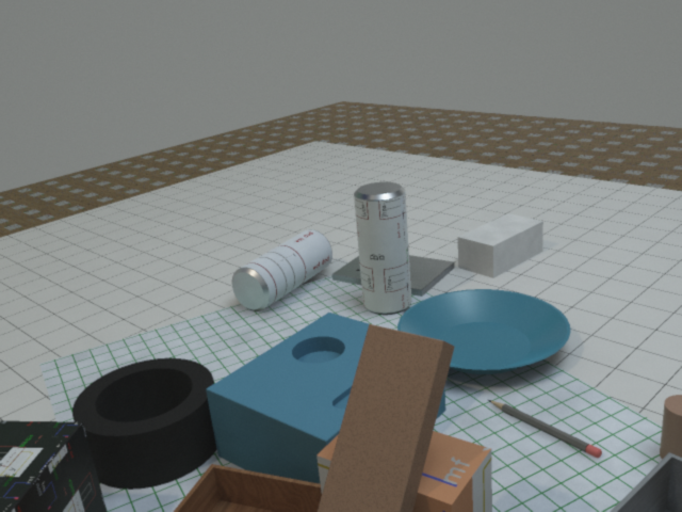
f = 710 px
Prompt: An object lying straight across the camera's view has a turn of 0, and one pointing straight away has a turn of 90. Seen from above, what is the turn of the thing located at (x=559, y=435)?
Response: Approx. 50°.

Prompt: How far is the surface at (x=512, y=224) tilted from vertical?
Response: Approx. 90°.

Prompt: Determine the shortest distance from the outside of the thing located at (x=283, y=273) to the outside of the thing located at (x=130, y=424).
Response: Approx. 173mm.

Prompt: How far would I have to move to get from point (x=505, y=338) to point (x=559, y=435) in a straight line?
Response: Approx. 155mm.

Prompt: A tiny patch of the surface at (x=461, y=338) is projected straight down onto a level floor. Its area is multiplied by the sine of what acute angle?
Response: Approx. 90°.

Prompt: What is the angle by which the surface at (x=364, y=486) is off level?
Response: Approx. 52°.

